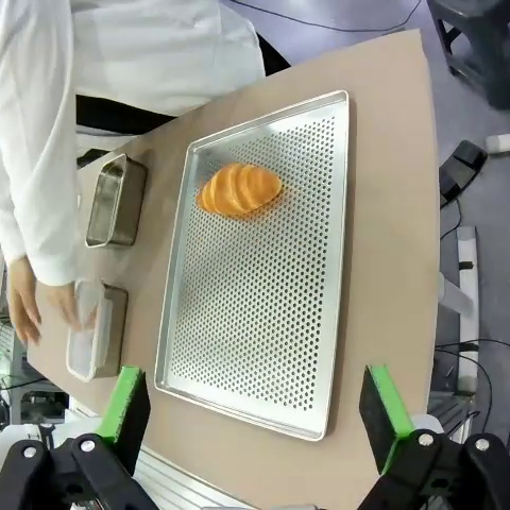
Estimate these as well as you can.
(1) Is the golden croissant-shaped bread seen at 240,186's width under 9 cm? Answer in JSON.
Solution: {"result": true}
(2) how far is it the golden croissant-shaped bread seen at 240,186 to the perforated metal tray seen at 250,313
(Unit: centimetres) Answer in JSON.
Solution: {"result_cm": 16.0}
